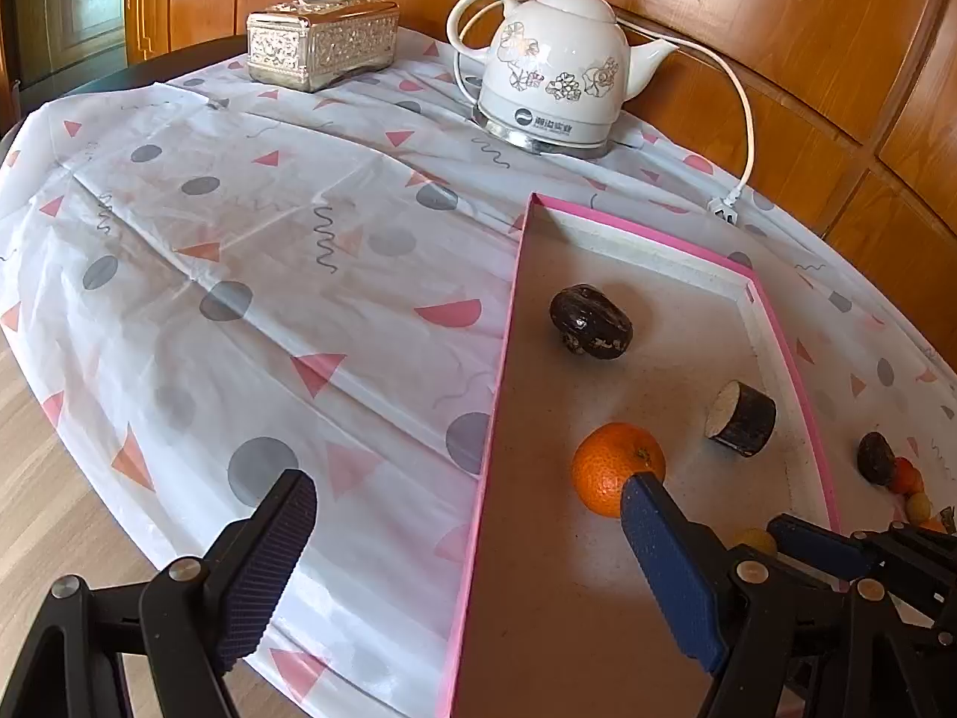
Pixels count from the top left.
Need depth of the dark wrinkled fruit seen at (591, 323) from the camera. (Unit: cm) 22.0 cm
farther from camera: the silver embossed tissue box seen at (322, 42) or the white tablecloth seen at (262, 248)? the silver embossed tissue box
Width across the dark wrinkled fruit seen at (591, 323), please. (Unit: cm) 4.6 cm
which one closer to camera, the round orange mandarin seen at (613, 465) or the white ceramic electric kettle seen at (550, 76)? the round orange mandarin
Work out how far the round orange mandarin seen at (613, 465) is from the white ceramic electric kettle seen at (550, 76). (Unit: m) 0.357 m
